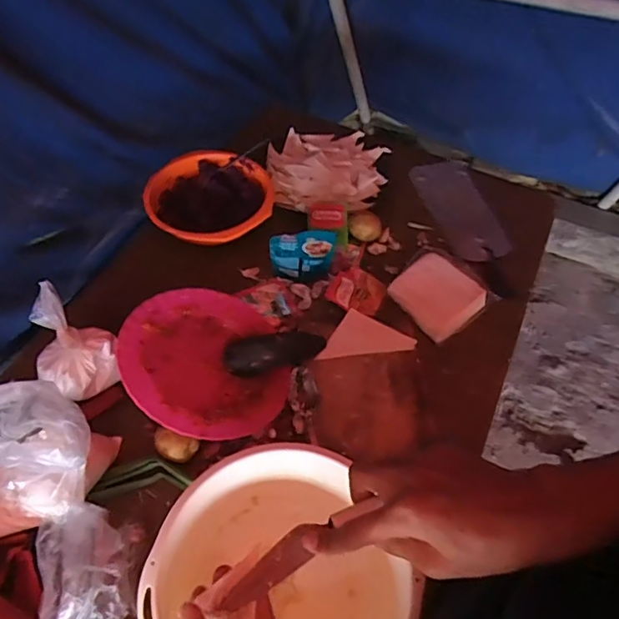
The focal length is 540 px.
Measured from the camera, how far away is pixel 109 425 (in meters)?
0.68

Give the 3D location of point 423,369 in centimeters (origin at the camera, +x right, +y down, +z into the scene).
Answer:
(15.7, 8.4, 74.3)

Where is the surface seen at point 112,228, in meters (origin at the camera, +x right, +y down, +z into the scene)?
(-0.420, -0.173, 1.145)

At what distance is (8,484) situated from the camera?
0.56 meters

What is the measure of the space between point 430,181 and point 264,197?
0.30 metres

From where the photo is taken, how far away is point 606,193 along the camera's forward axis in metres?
1.86

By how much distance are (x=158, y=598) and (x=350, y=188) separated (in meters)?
0.67

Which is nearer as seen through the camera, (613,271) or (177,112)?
(177,112)

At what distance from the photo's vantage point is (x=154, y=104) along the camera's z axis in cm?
119.8

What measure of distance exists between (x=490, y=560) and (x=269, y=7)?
1355mm

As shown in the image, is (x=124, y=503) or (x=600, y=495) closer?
(x=600, y=495)

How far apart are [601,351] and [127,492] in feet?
5.29

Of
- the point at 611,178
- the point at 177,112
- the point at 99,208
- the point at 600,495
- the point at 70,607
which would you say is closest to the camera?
the point at 600,495

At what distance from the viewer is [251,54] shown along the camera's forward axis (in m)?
1.36

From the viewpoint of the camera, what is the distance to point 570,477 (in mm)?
344

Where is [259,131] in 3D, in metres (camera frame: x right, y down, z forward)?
(-0.127, -0.449, 1.354)

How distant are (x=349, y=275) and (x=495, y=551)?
0.53m

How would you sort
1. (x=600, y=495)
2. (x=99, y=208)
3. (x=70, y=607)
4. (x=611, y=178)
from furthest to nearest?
(x=611, y=178) → (x=99, y=208) → (x=70, y=607) → (x=600, y=495)

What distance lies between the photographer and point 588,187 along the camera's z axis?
1875 millimetres

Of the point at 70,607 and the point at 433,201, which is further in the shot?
the point at 433,201

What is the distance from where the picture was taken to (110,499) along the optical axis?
626 millimetres

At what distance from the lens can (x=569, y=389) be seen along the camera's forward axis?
5.361 ft

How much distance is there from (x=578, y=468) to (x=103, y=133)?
1.00m
